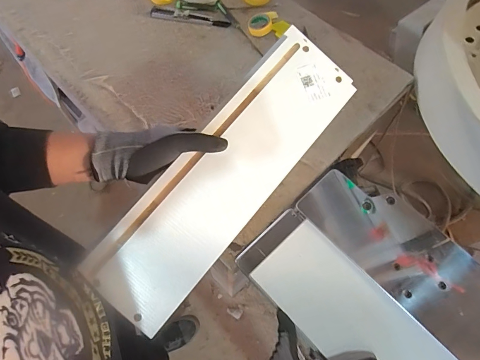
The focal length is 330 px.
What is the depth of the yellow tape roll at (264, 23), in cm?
71.5
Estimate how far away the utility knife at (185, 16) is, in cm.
73.9
